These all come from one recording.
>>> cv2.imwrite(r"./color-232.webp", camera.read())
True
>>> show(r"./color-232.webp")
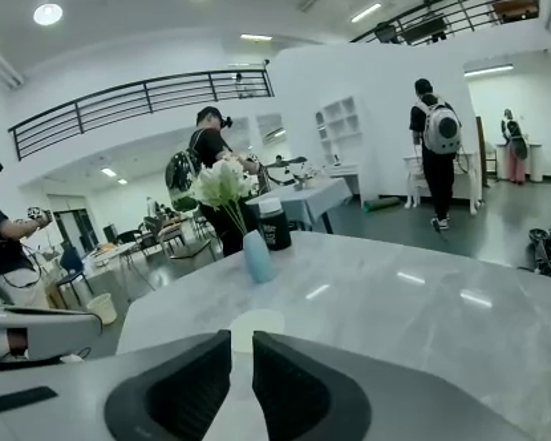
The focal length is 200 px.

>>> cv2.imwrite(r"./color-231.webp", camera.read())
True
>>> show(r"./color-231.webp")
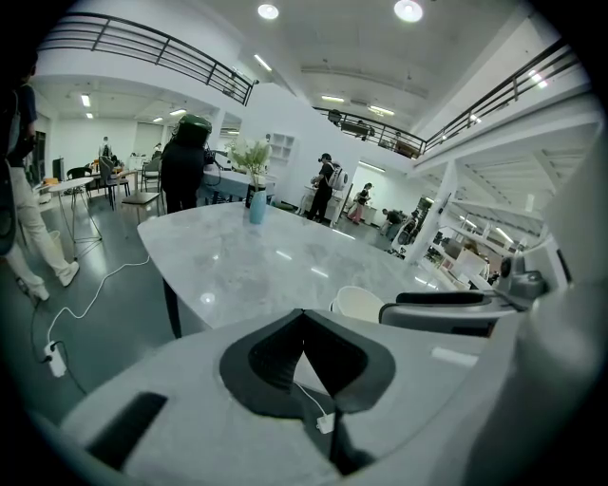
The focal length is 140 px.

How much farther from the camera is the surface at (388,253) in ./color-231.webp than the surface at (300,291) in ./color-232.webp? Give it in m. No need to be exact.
0.3m

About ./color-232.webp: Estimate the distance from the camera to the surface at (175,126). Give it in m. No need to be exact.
3.6m

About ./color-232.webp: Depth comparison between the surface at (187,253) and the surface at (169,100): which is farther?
the surface at (169,100)

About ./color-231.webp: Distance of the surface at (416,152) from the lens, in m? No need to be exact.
3.7m

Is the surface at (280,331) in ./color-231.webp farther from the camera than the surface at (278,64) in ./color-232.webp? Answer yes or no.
no

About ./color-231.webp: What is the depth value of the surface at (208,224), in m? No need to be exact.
0.4m

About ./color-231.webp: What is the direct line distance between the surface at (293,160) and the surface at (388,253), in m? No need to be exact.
3.6m

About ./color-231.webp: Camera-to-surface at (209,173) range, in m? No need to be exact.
1.3m

